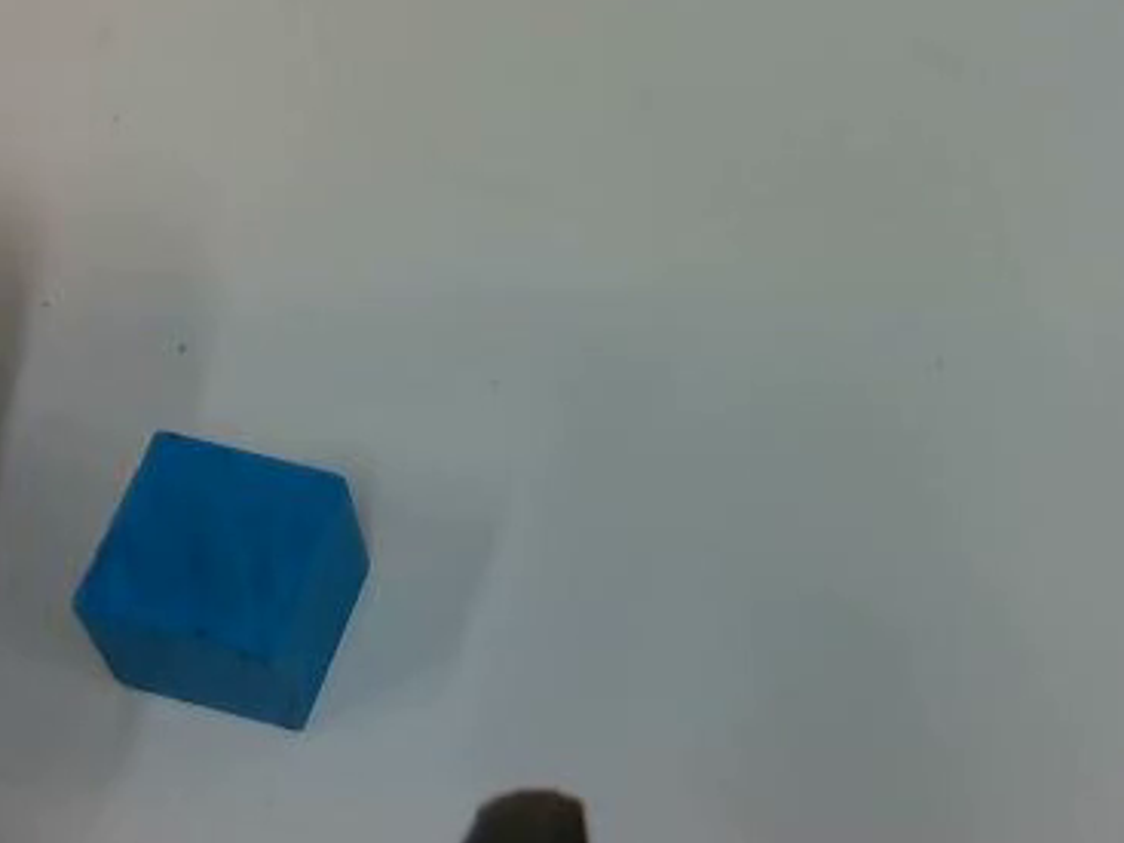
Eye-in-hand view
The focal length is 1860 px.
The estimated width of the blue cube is 65 millimetres.
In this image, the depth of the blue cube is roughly 435 millimetres.
